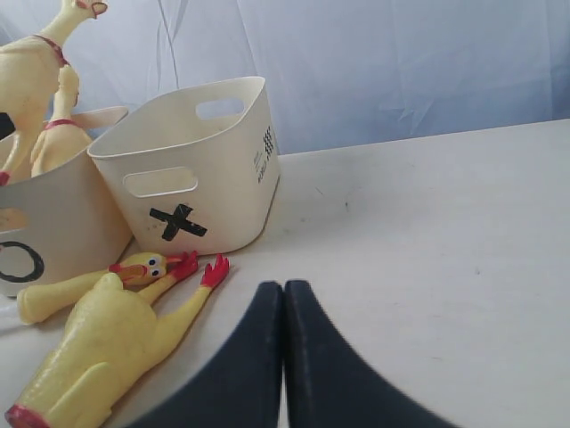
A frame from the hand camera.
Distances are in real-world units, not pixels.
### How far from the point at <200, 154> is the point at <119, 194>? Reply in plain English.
About 0.107 metres apart.

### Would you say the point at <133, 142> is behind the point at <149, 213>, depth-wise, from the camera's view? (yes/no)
yes

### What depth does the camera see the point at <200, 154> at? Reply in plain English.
About 0.428 metres from the camera.

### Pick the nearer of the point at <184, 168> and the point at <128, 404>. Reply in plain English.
I'd say the point at <128, 404>.

